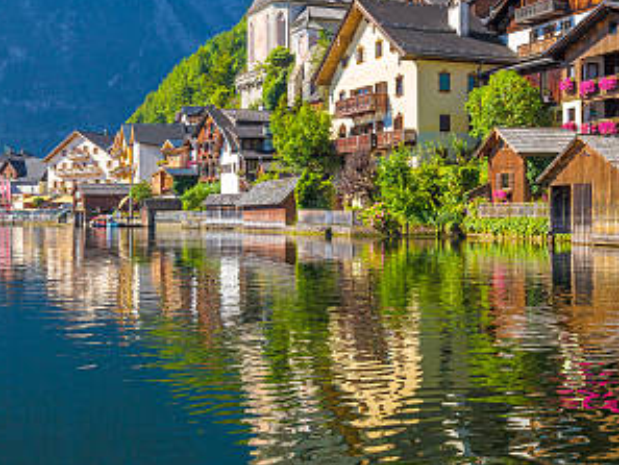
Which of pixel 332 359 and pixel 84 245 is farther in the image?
pixel 84 245

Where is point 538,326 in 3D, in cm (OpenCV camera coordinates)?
(510, 208, 2054)

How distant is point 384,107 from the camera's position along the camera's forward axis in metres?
76.4

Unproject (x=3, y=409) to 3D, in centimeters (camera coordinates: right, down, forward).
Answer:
(-441, 255, 1250)

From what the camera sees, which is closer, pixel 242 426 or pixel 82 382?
pixel 242 426

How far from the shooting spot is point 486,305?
24518 mm

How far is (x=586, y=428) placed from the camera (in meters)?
11.5

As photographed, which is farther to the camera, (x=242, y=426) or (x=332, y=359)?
(x=332, y=359)

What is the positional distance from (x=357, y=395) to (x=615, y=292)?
641 inches

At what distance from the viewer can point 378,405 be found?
496 inches

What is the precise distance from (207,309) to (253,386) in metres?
10.4

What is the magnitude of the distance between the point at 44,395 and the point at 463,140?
62685mm

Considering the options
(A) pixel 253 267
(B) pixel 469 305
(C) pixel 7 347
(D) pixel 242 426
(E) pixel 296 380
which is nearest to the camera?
(D) pixel 242 426

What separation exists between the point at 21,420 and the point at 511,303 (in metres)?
16.1

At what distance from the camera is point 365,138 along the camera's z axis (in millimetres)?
77448

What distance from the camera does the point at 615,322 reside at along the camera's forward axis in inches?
829

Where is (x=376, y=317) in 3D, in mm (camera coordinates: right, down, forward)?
(1591, 2061, 21870)

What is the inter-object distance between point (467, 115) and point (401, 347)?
198ft

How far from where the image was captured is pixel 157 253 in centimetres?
5511

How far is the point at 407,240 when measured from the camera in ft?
202

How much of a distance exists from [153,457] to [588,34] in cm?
6020

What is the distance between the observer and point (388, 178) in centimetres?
6583

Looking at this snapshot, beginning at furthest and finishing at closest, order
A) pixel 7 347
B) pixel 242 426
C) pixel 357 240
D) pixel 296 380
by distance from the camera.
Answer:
pixel 357 240 → pixel 7 347 → pixel 296 380 → pixel 242 426
